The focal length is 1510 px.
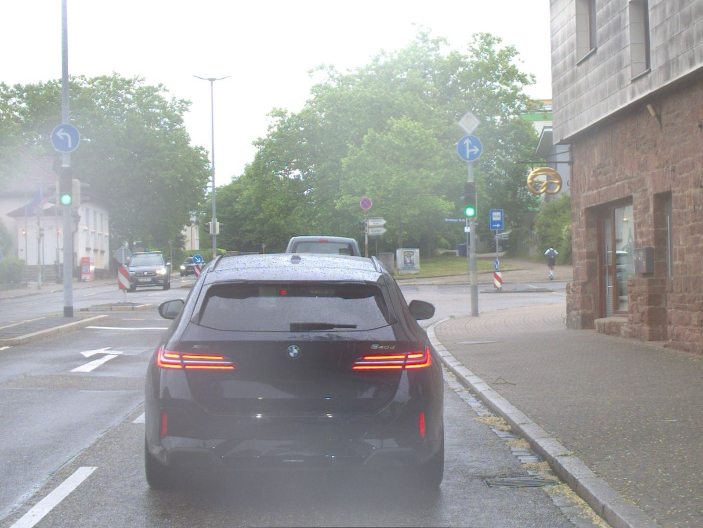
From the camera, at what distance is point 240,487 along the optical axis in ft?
28.3

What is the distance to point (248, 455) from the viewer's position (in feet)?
28.1

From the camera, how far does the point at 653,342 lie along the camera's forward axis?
69.4 feet

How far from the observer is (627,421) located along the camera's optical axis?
12.6m

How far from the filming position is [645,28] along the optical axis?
20.8 meters

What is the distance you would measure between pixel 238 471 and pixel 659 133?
45.6 ft

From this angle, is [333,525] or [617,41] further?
[617,41]

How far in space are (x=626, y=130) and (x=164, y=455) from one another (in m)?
15.8

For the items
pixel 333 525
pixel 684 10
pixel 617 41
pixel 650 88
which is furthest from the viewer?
pixel 617 41

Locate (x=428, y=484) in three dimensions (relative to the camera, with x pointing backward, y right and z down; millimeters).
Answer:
(-8634, 441, 1254)

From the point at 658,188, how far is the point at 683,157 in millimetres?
1460

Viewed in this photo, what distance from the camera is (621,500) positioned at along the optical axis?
8.88 meters

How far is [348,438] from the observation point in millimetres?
8590

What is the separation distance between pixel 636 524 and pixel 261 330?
2.36 metres

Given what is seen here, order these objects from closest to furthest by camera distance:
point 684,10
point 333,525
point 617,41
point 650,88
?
point 333,525, point 684,10, point 650,88, point 617,41

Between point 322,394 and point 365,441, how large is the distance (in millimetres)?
371

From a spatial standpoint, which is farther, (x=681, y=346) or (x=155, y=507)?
(x=681, y=346)

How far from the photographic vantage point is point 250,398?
8.61 m

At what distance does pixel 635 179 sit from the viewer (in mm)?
22583

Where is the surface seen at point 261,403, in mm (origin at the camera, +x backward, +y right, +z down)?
(-8599, -516, 790)

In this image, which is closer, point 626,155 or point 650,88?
point 650,88

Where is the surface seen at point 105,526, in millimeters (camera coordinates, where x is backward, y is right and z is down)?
(-8498, -1390, 1468)

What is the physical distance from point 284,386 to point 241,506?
794 mm
